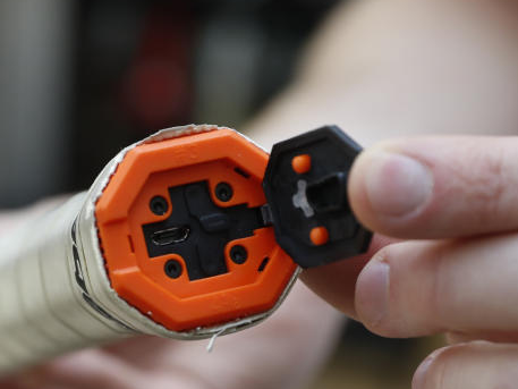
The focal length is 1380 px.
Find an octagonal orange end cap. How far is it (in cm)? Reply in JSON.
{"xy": [192, 233], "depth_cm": 26.0}
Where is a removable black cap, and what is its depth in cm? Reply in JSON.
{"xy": [314, 197], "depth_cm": 25.2}
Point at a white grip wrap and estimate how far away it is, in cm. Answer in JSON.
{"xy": [31, 296], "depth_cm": 30.3}
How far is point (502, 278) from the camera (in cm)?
24.0
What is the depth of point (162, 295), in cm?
25.5
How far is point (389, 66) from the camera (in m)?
0.400
